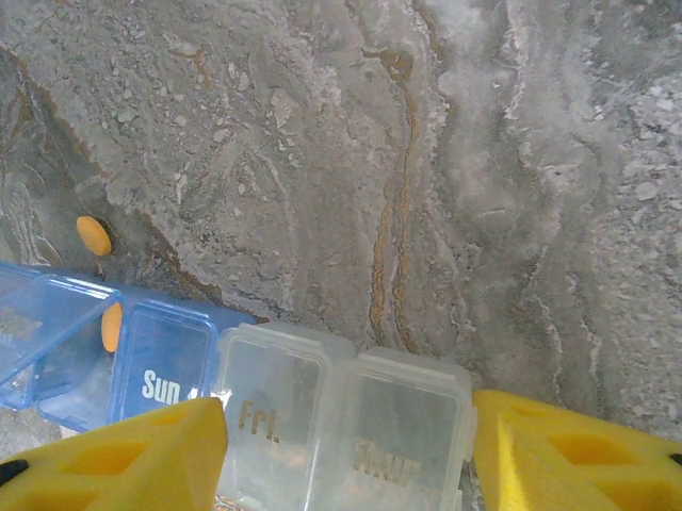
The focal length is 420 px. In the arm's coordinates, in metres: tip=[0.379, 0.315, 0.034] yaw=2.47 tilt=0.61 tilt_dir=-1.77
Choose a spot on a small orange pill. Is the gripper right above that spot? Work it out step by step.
Small orange pill: pixel (93, 234)
Going straight down, the gripper lands at: (347, 413)
Gap right in the image ≈ -0.091 m
Gap up in the image ≈ 0.048 m
Image right, in the arm's axes = (cos(yaw), sin(yaw)) = (cos(2.47), sin(2.47)) = (-0.783, 0.622)
Image up, in the arm's axes = (-sin(yaw), cos(yaw)) = (-0.622, -0.783)
Move = gap right × image right + gap up × image up = -0.091 × (-0.783, 0.622) + 0.048 × (-0.622, -0.783) = (0.041, -0.094) m
Target = tip + move = (0.379, 0.315) + (0.041, -0.094) = (0.420, 0.221) m
Length of the move = √(0.041² + (-0.094)²) = 0.103 m
Lined up (within 0.02 m)? 0.103 ≥ 0.02, so no
